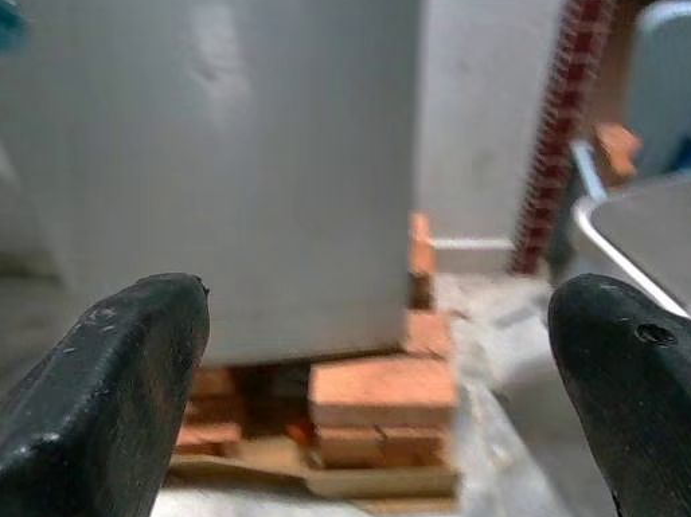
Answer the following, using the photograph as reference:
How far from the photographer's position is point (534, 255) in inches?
47.18

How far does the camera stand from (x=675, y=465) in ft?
0.219

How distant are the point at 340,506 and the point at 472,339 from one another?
0.425 metres

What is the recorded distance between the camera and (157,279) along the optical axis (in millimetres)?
92

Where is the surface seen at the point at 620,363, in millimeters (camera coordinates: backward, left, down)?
(-78, -39, 15)

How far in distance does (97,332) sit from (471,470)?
908 mm

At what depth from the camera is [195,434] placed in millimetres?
872

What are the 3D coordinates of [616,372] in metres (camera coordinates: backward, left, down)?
(-0.080, -0.040, 0.017)

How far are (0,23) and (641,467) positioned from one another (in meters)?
0.583

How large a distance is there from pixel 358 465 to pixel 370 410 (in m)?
0.124

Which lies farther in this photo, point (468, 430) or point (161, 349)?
point (468, 430)

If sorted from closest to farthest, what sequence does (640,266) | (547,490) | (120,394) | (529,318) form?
(120,394), (640,266), (547,490), (529,318)

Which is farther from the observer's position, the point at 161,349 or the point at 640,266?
the point at 640,266

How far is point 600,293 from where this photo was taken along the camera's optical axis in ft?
0.300

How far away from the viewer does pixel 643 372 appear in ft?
0.241

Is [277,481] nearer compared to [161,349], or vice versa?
[161,349]

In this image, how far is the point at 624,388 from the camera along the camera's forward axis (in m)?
0.078

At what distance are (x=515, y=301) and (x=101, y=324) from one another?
1.172m

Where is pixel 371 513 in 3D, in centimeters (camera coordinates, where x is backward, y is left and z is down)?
(-83.4, -4.0, 39.3)

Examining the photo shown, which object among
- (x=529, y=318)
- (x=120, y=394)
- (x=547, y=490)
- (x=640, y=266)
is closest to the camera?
(x=120, y=394)

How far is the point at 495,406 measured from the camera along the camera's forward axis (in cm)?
97.3

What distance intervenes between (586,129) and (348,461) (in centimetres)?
75.8

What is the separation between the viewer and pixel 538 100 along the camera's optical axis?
39.18 inches
